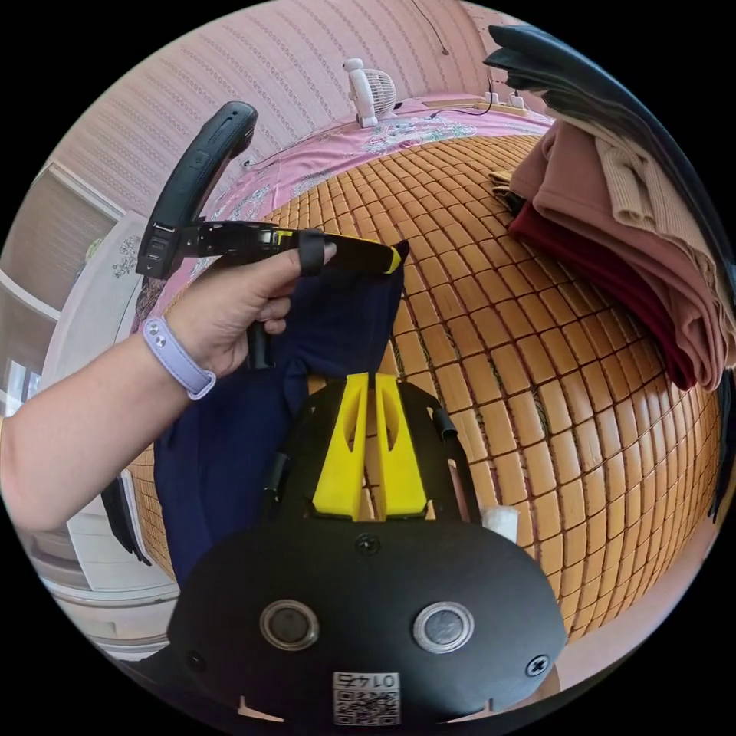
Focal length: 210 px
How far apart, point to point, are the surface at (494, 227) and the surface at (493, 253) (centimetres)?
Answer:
4.2
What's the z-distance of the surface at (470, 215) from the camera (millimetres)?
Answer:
186
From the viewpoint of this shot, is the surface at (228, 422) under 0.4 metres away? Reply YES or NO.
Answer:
YES
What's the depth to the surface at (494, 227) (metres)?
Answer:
0.172
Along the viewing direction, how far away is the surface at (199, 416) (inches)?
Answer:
9.8
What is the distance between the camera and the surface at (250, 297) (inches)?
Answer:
4.6
